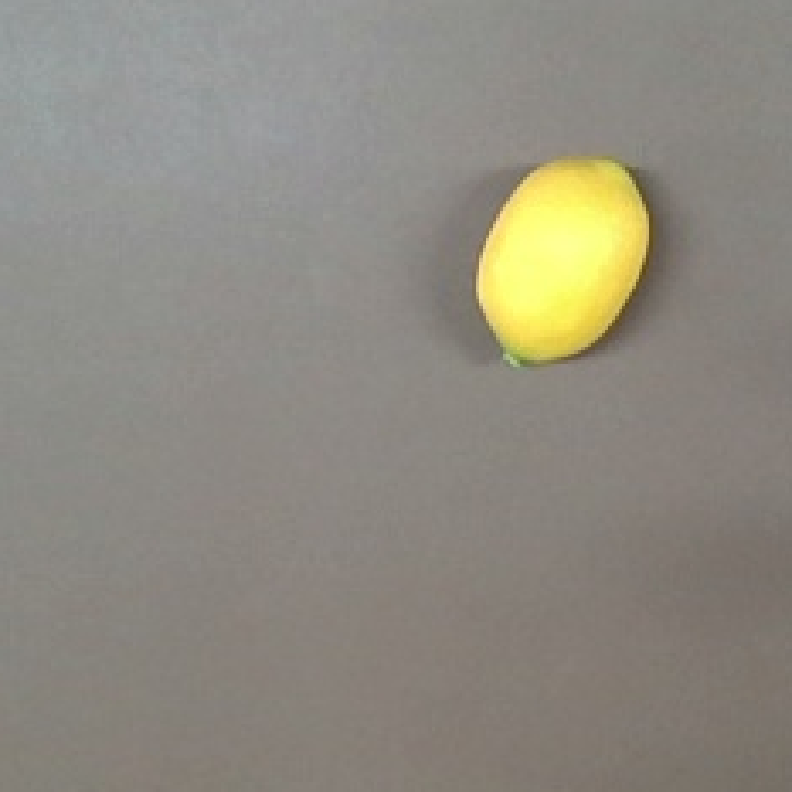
From this photo, how wide is the lemon? Tell me briefly. Answer: Close to 6.1 centimetres.
How far does the lemon extend at its longest? Tell me briefly. Answer: Estimated 9.1 centimetres.
How far is the lemon from me, looking through this camera? Tell me briefly. Answer: 51.8 centimetres.
